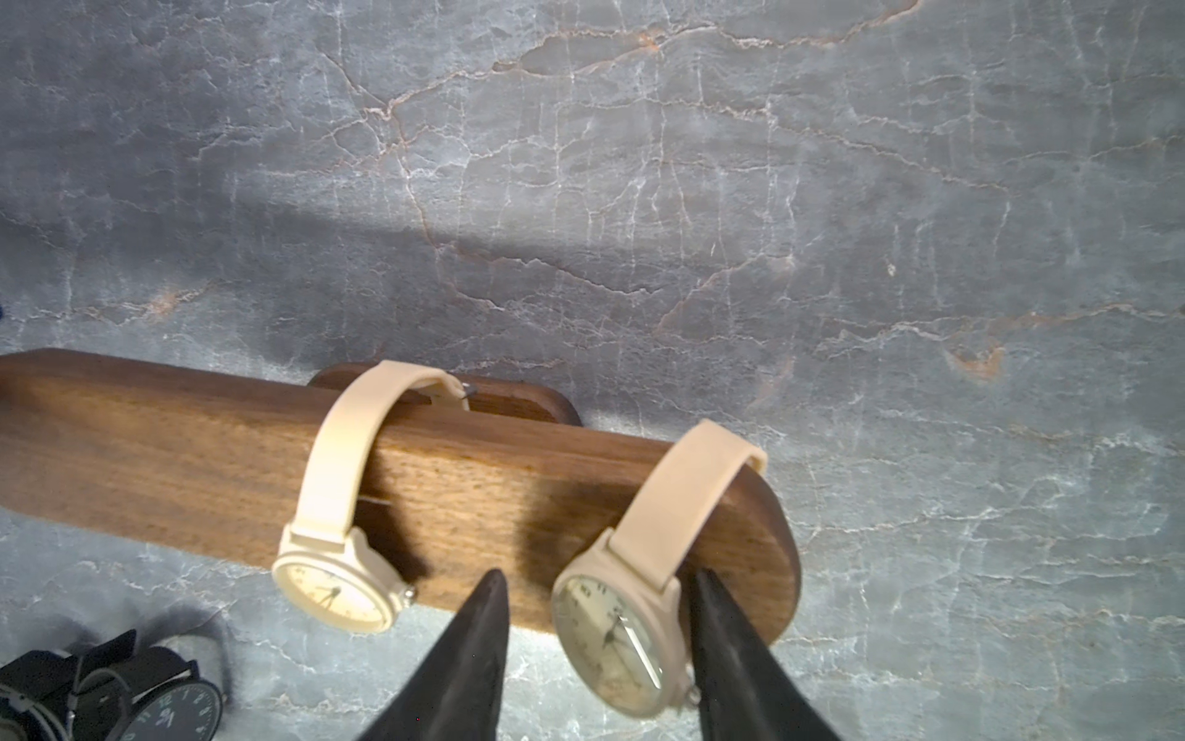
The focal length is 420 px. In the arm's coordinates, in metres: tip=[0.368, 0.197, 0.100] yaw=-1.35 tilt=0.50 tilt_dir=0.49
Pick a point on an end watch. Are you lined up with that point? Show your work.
End watch: at (615, 640)
Where the gripper would land: (598, 597)
Gap right in the image ≈ 0.005 m
Gap up in the image ≈ 0.000 m
Image right, in the arm's axes = (cos(yaw), sin(yaw)) = (cos(-1.35), sin(-1.35)) = (0.219, -0.976)
Image up, in the arm's axes = (-sin(yaw), cos(yaw)) = (0.976, 0.219)
Move = gap right * image right + gap up * image up = 0.005 * (0.219, -0.976) + 0.000 * (0.976, 0.219) = (0.001, -0.005) m
Target = tip + move = (0.368, 0.197) + (0.001, -0.005) = (0.369, 0.192) m
Length of the move = sqrt(0.001^2 + (-0.005)^2) = 0.005 m
Lined up (within 0.02 m)? 0.005 < 0.02, so yes
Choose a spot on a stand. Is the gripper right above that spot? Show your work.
Stand: at (192, 449)
Where the gripper would land: (598, 597)
Gap right in the image ≈ -0.110 m
Gap up in the image ≈ 0.028 m
Image right, in the arm's axes = (cos(yaw), sin(yaw)) = (cos(-1.35), sin(-1.35)) = (0.219, -0.976)
Image up, in the arm's axes = (-sin(yaw), cos(yaw)) = (0.976, 0.219)
Move = gap right * image right + gap up * image up = -0.110 * (0.219, -0.976) + 0.028 * (0.976, 0.219) = (0.003, 0.113) m
Target = tip + move = (0.368, 0.197) + (0.003, 0.113) = (0.371, 0.310) m
Length of the move = sqrt(0.003^2 + 0.113^2) = 0.113 m
Lined up (within 0.02 m)? 0.113 >= 0.02, so no
